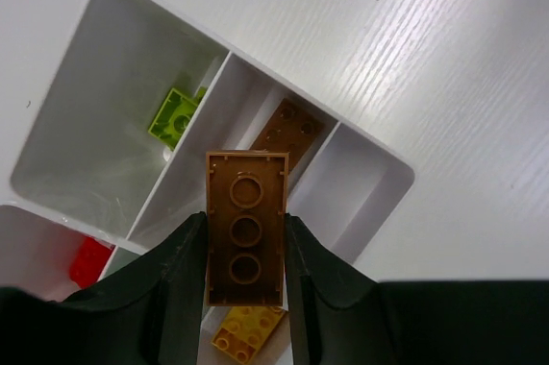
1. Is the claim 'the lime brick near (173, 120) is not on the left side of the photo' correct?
no
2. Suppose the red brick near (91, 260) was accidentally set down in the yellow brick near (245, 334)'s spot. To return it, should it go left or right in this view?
left
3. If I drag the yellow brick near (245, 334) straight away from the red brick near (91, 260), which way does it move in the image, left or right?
right
